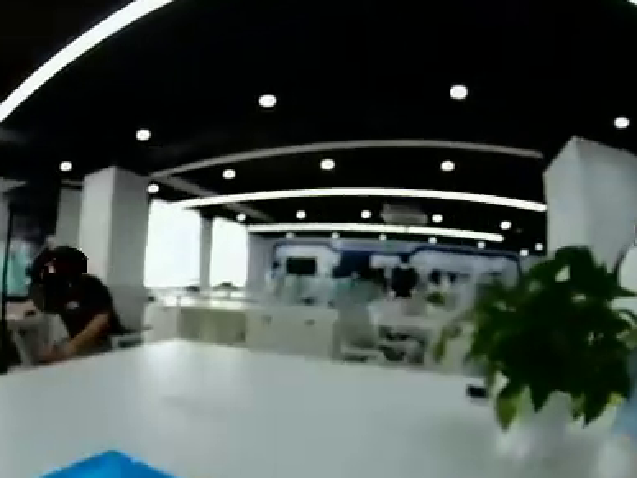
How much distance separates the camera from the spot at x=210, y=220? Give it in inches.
198.7 in.
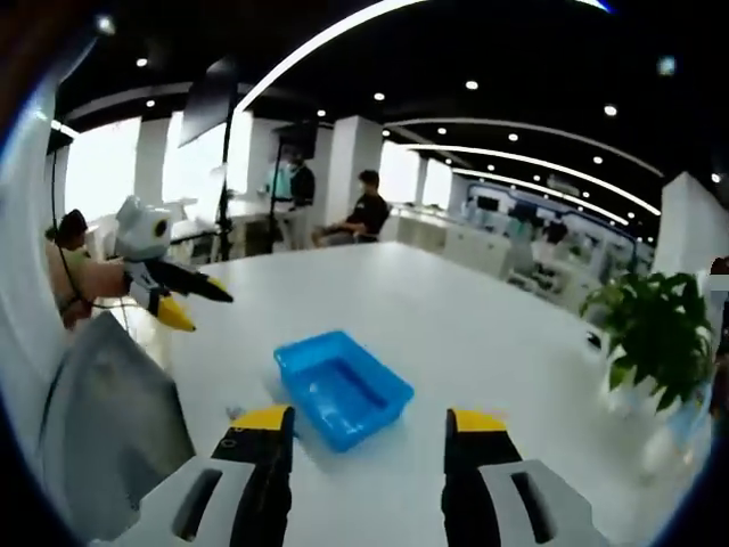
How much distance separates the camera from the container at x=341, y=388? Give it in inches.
13.3 in.
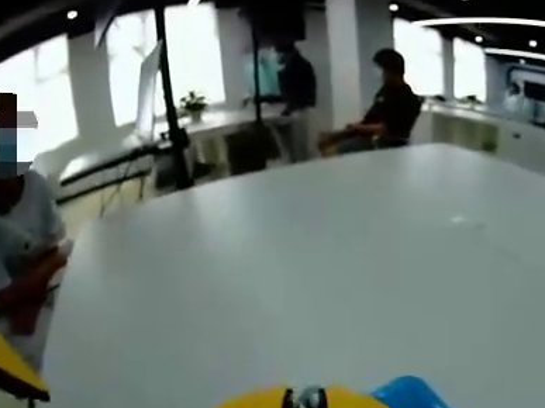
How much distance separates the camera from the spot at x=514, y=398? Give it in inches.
5.2 in.
